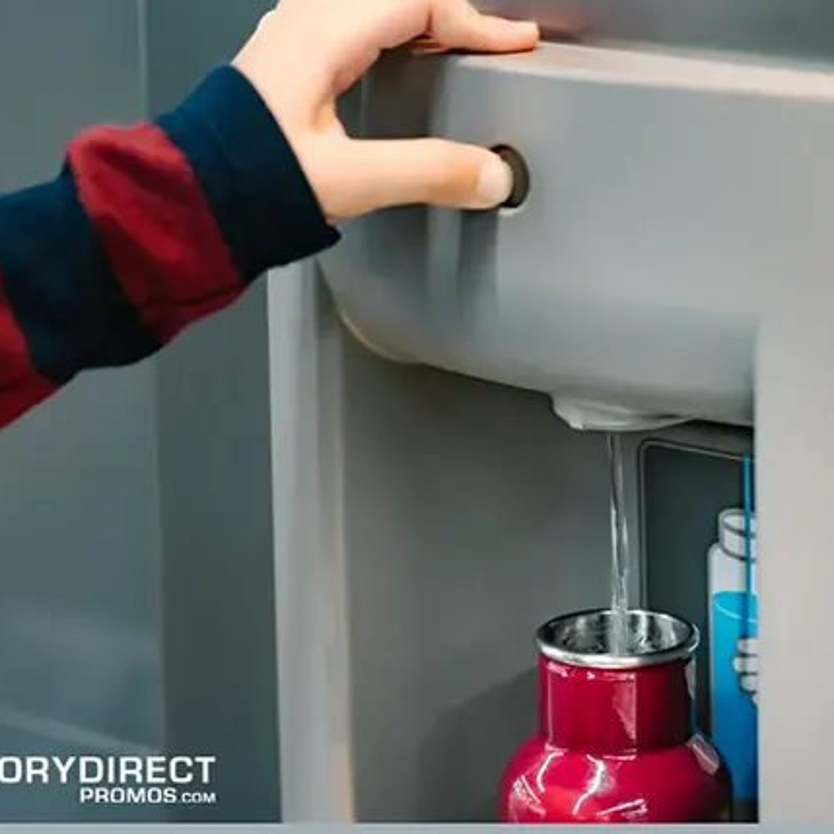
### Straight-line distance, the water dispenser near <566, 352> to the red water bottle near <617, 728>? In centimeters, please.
13.4

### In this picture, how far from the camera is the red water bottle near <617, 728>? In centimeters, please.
116.1

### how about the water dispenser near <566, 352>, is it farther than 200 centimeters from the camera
no

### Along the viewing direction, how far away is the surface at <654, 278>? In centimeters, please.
108.6

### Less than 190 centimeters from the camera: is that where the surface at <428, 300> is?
yes

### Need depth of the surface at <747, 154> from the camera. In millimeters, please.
1070

